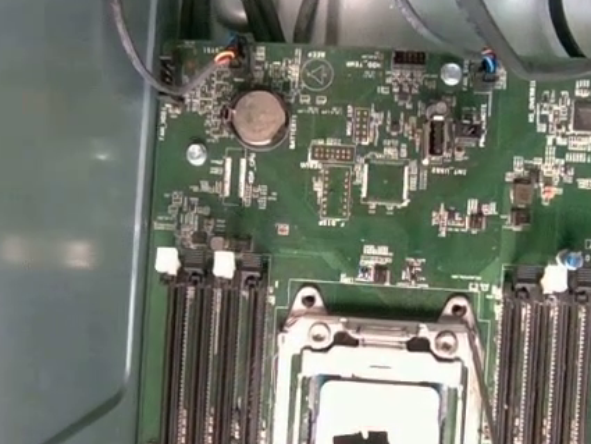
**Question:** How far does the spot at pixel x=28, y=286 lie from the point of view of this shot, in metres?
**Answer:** Approximately 0.144 metres.

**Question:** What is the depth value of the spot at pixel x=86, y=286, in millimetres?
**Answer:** Somewhere near 174 millimetres.

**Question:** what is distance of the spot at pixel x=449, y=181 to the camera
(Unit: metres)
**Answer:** Approximately 0.204 metres.

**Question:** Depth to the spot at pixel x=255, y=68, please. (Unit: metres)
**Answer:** About 0.213 metres.

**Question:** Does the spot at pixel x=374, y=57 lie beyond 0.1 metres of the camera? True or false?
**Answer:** True.

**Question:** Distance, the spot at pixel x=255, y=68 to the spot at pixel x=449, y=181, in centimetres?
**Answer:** Just about 8.5 centimetres.

